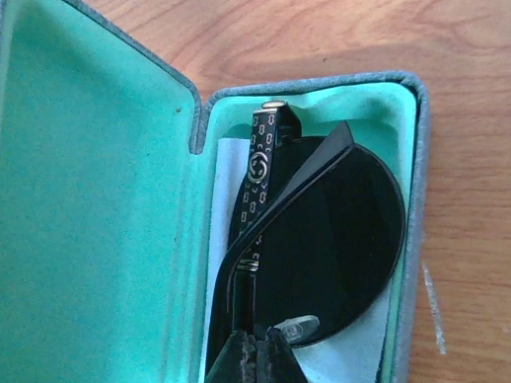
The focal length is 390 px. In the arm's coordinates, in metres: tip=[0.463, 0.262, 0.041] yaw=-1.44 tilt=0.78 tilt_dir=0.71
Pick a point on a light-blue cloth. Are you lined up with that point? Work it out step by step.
Light-blue cloth: at (339, 366)
Spot straight below the gripper: (298, 329)
Error right in the picture ≈ 0.016 m
Error up in the picture ≈ -0.006 m
Picture right, in the arm's axes = (cos(yaw), sin(yaw)) = (cos(-1.44), sin(-1.44)) = (0.130, -0.991)
Picture up, in the arm's axes = (-sin(yaw), cos(yaw)) = (0.991, 0.130)
Move = error right × picture right + error up × picture up = 0.016 × (0.130, -0.991) + (-0.006) × (0.991, 0.130) = (-0.004, -0.017) m
New position = tip + move = (0.463, 0.262) + (-0.004, -0.017) = (0.459, 0.245) m
Length of the move = √((-0.004)² + (-0.017)²) = 0.017 m
Lined up (within 0.02 m)? 0.017 < 0.02, so yes
